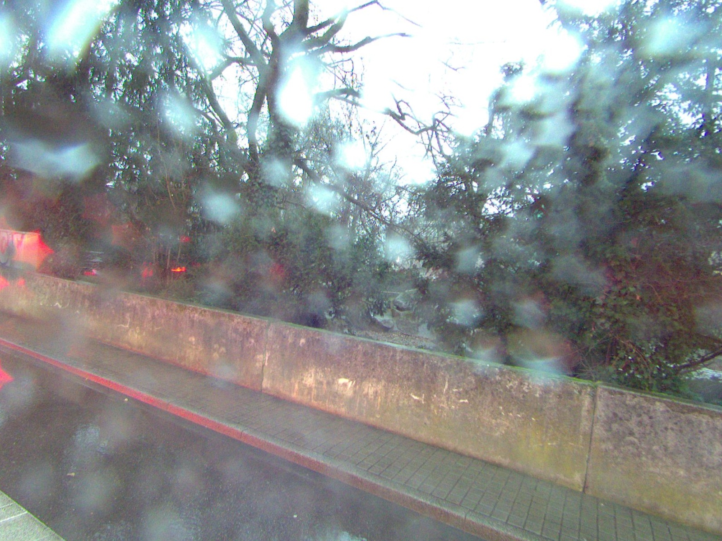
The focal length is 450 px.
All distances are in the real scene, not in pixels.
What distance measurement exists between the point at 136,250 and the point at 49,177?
2.65 meters

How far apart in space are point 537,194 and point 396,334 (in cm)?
1341

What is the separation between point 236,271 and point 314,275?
1328mm

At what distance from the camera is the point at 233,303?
6814 mm

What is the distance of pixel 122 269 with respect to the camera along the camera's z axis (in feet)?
27.6

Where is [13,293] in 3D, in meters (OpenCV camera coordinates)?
(-6.40, 0.40, 7.85)

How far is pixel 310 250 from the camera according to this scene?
6292 mm

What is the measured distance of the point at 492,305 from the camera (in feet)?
20.0

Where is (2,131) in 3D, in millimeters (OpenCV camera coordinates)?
(-9949, -3703, 11887)

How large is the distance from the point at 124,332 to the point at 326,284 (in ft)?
9.93

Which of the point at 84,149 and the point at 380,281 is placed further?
the point at 84,149

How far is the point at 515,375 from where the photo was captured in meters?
5.60

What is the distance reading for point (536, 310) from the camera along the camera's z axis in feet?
17.9

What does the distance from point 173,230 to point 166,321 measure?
4506 mm

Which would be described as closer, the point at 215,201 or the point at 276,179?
the point at 276,179

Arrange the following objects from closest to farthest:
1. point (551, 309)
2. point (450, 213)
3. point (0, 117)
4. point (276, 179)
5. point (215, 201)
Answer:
point (450, 213) → point (551, 309) → point (276, 179) → point (215, 201) → point (0, 117)

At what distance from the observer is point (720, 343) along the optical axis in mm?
4628

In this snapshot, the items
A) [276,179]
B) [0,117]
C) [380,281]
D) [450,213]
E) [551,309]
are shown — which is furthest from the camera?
[0,117]

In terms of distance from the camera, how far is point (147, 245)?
8513mm

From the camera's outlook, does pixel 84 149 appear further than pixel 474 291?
Yes

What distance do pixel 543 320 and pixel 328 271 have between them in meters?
2.85

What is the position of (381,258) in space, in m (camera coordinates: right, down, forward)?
(0.28, -0.16, 6.34)

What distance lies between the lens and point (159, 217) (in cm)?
814
